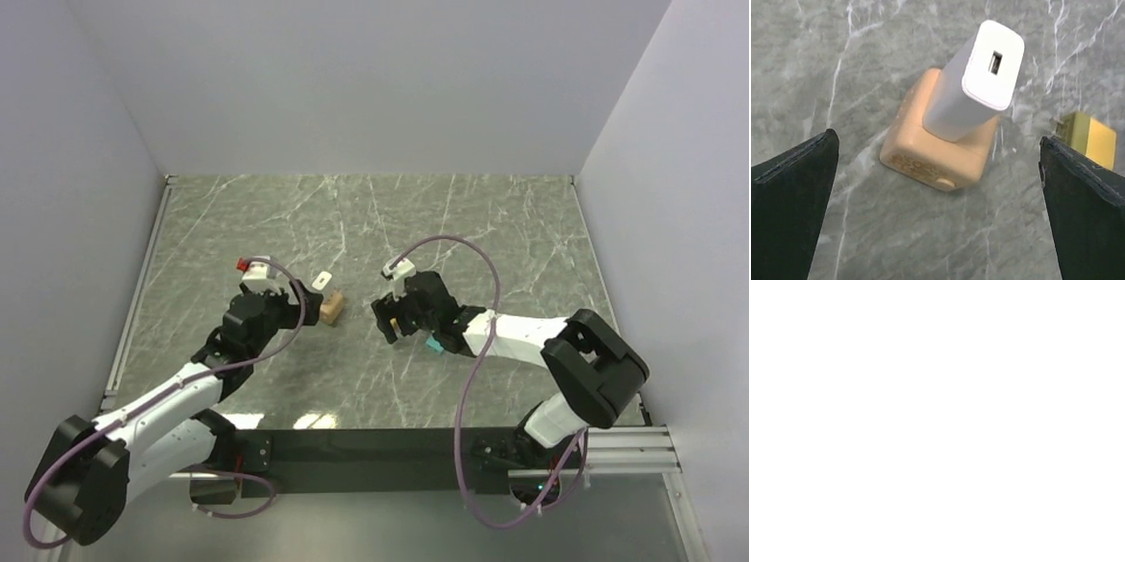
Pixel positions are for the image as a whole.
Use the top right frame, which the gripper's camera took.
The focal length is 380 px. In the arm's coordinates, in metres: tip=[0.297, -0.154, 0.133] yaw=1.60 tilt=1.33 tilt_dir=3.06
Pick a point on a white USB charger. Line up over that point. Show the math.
White USB charger: at (978, 82)
Where the gripper would land: (870, 192)
Gap right in the picture ≈ 0.020 m
Gap up in the picture ≈ 0.032 m
Picture right, in the arm's axes = (cos(yaw), sin(yaw)) = (cos(1.60), sin(1.60)) = (-0.029, 1.000)
Picture up, in the arm's axes = (-sin(yaw), cos(yaw)) = (-1.000, -0.029)
Move = gap right × picture right + gap up × picture up = 0.020 × (-0.029, 1.000) + 0.032 × (-1.000, -0.029) = (-0.033, 0.019) m
Goal = tip + move = (0.297, -0.154) + (-0.033, 0.019) = (0.264, -0.135) m
Distance to move = √((-0.033)² + 0.019²) = 0.038 m
Lined up before moving (within 0.02 m)? 0.038 ≥ 0.02, so no
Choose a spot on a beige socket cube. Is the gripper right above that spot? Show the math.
Beige socket cube: at (938, 145)
Where the gripper would land: (870, 192)
Gap right in the picture ≈ 0.025 m
Gap up in the picture ≈ 0.019 m
Picture right, in the arm's axes = (cos(yaw), sin(yaw)) = (cos(1.60), sin(1.60)) = (-0.029, 1.000)
Picture up, in the arm's axes = (-sin(yaw), cos(yaw)) = (-1.000, -0.029)
Move = gap right × picture right + gap up × picture up = 0.025 × (-0.029, 1.000) + 0.019 × (-1.000, -0.029) = (-0.020, 0.024) m
Goal = tip + move = (0.297, -0.154) + (-0.020, 0.024) = (0.277, -0.130) m
Distance to move = √((-0.020)² + 0.024²) = 0.031 m
Lined up (within 0.02 m)? 0.031 ≥ 0.02, so no
